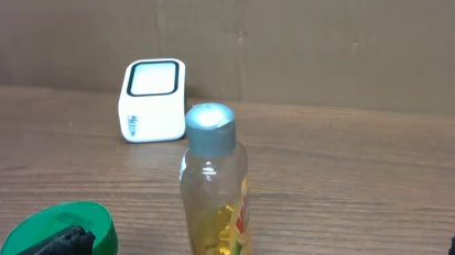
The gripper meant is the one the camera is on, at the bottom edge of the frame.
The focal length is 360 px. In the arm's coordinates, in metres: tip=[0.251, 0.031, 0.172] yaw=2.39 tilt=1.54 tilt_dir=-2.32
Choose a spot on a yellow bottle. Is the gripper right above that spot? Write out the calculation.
Yellow bottle: pixel (215, 165)
Going straight down, the gripper lands: below the picture
Error right in the picture ≈ -0.041 m
Error up in the picture ≈ 0.119 m
Picture right, in the arm's axes = (cos(yaw), sin(yaw)) = (cos(2.39), sin(2.39)) = (-0.731, 0.683)
Picture up, in the arm's axes = (-sin(yaw), cos(yaw)) = (-0.683, -0.731)
Move = error right * picture right + error up * picture up = -0.041 * (-0.731, 0.683) + 0.119 * (-0.683, -0.731) = (-0.051, -0.115) m
Goal = tip + move = (0.251, 0.031) + (-0.051, -0.115) = (0.200, -0.084) m
Distance to move = sqrt((-0.051)^2 + (-0.115)^2) = 0.126 m
Lined up (within 0.02 m)? 0.126 >= 0.02, so no
